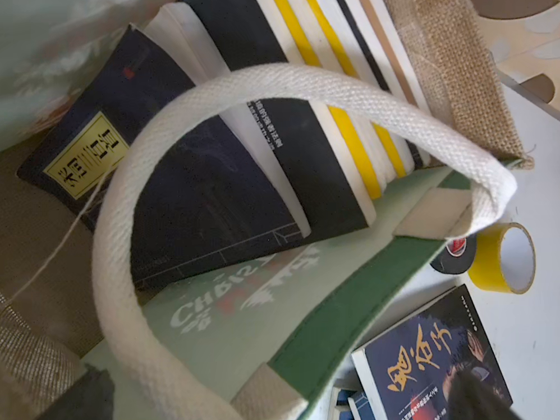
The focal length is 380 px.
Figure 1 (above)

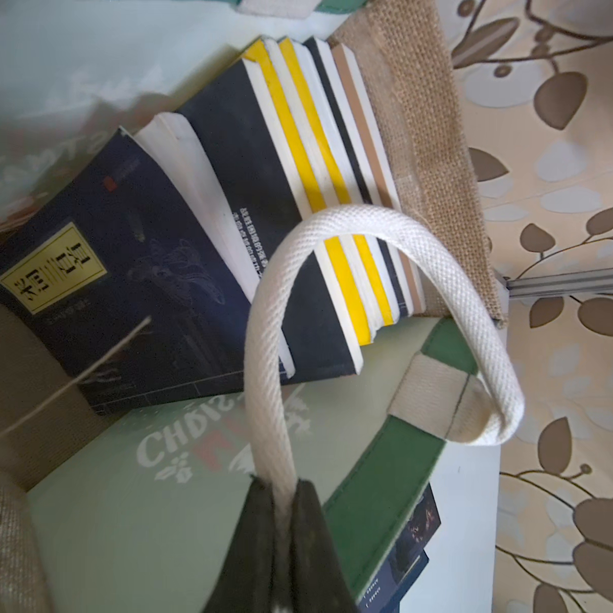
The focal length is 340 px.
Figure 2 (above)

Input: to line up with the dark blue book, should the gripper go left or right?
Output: left
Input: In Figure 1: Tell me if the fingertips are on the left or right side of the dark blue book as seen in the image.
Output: left
